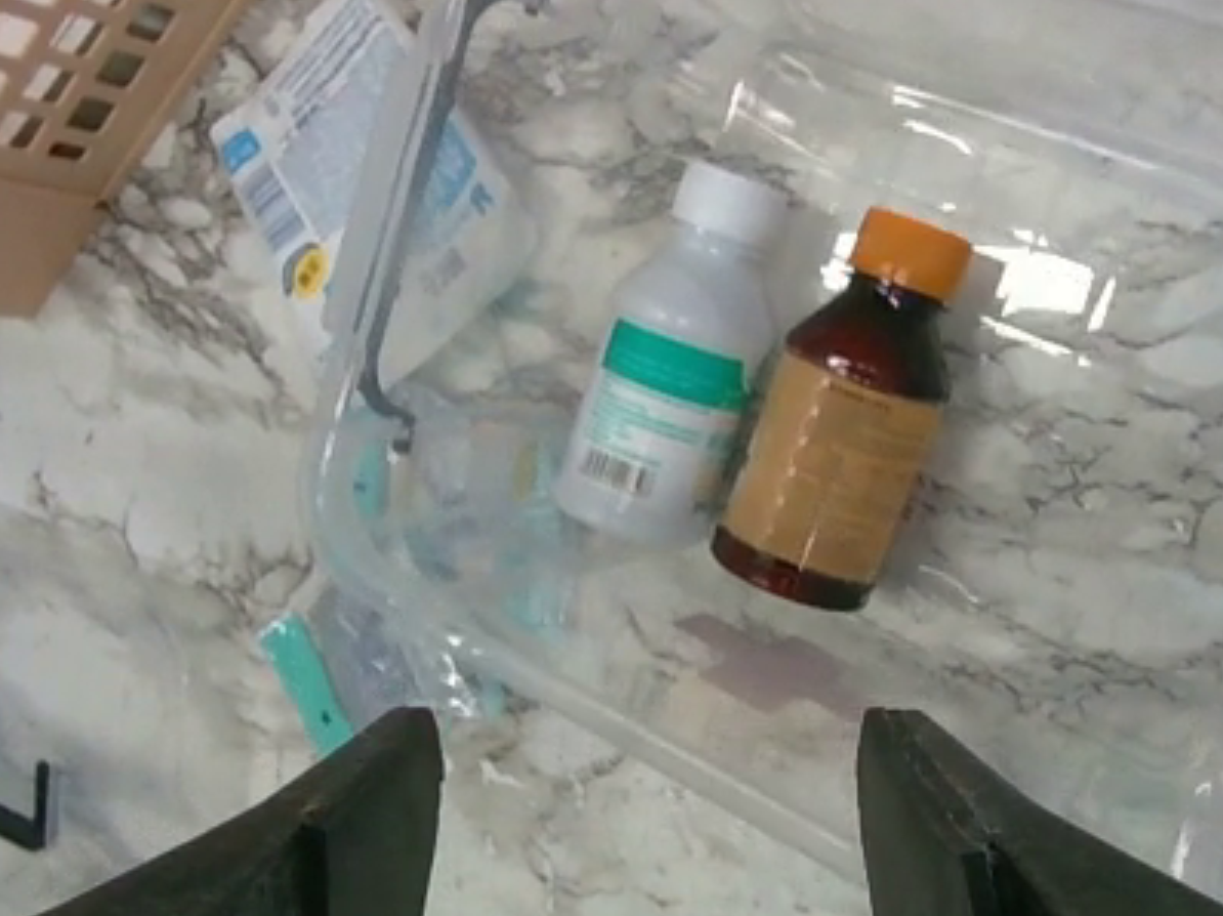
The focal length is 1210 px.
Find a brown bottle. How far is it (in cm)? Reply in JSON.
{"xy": [858, 391], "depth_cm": 29.4}
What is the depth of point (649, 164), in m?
0.359
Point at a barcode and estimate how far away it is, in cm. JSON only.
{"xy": [262, 198], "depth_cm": 39.8}
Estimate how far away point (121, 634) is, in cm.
47.8
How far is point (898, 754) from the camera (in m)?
0.125
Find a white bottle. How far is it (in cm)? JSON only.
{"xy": [652, 444], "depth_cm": 31.8}
